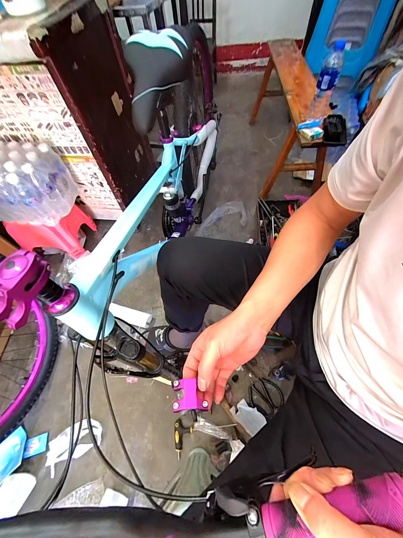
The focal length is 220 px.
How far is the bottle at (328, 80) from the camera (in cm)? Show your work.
Edges: (341, 39), (314, 120)
Real span ≈ 30.9 cm
Apparent span = sqrt((341 - 314)^2 + (120 - 39)^2) = 85 px
Distance = focal length * real span / apparent span = 220 * 30.9 / 85 = 80.0 cm
